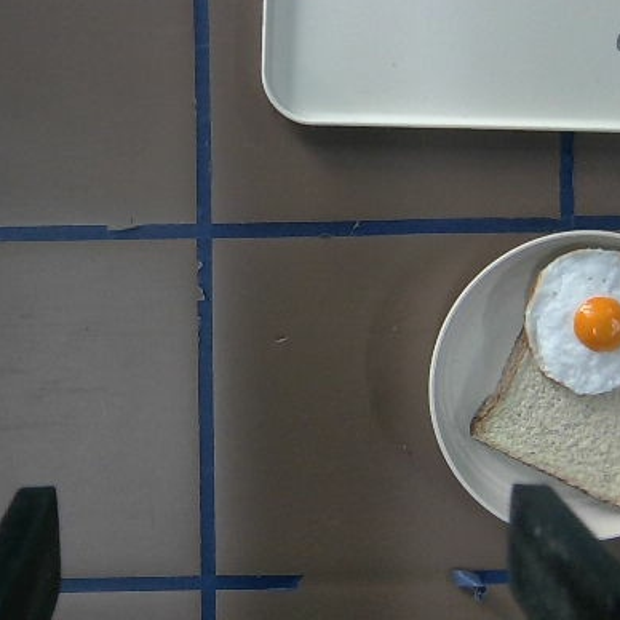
Relative to the gripper, which way, left or right in the camera view, is the bread at [590, 443]'s sideways misalignment?
right
The bread at [590, 443] lands on which side, right or left, if the image is flipped side-to-side?
left
